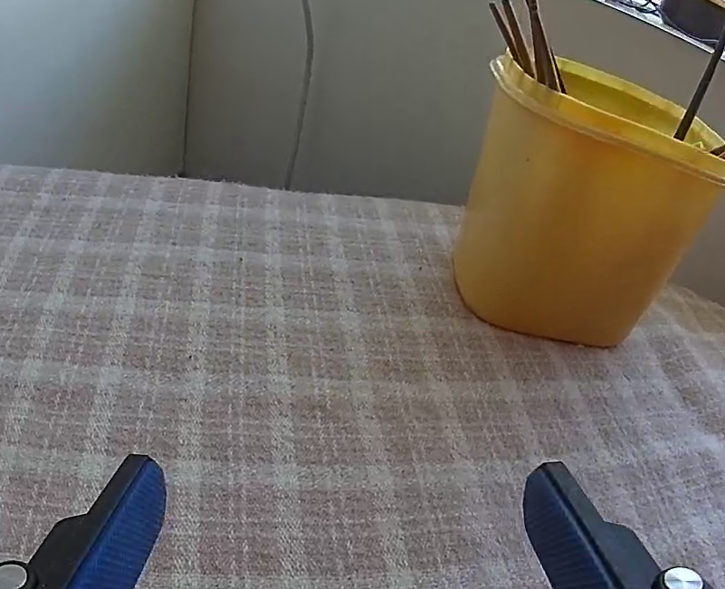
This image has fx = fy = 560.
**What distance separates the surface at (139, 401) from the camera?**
225 mm.

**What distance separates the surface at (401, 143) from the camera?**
522 mm.

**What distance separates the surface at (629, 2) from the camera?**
809 mm.

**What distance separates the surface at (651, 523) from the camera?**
226 mm.

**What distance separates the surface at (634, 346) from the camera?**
334 mm.

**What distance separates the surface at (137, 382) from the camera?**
232 mm.

